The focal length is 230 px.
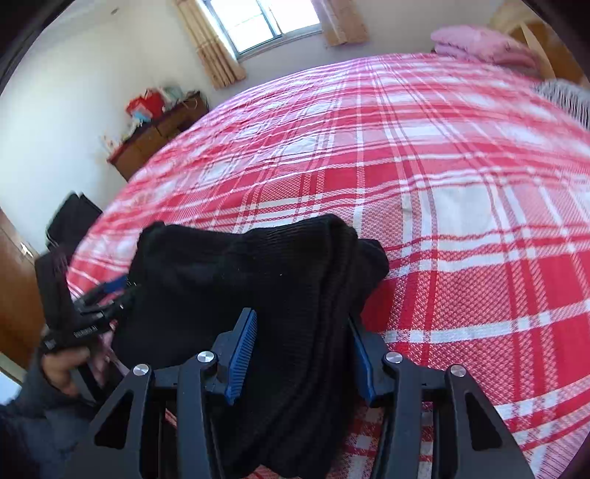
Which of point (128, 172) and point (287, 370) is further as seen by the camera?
point (128, 172)

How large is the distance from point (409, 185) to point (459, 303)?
10.6 centimetres

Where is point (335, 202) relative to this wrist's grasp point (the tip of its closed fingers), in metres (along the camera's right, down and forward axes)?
(0.032, -0.079, 0.064)

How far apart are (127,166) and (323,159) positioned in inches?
94.41

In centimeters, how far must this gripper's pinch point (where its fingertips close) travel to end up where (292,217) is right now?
10.2

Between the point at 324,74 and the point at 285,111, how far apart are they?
0.50 meters

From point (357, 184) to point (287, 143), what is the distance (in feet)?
0.59

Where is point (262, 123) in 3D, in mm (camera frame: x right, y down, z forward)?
(-81, -297, 459)

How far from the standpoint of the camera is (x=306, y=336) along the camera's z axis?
0.09 meters

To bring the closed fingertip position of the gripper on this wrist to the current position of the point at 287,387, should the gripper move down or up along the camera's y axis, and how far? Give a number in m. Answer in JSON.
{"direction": "down", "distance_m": 0.021}

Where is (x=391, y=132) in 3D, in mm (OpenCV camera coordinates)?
(118, -149, 238)

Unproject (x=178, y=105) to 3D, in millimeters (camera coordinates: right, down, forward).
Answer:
(-1324, -1621, 1867)

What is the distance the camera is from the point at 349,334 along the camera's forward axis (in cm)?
9.4

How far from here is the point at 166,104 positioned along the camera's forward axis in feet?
6.40

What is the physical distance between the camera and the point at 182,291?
145mm

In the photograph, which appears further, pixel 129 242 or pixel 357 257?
pixel 129 242

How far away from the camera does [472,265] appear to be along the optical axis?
0.10m

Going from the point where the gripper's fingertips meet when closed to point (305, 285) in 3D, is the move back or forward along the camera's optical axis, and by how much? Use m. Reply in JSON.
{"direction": "back", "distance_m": 0.023}

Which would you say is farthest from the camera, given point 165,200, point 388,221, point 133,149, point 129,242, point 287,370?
point 133,149

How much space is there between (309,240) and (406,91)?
46.0cm

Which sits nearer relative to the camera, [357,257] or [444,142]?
[357,257]

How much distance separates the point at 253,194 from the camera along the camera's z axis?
10.18 inches

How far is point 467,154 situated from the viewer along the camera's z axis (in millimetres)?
162

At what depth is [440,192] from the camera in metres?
0.14

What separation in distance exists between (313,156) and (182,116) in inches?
100.07

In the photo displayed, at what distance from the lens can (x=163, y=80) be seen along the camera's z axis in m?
1.88

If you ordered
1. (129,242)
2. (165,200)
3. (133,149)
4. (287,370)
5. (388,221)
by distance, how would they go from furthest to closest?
(133,149)
(165,200)
(129,242)
(388,221)
(287,370)
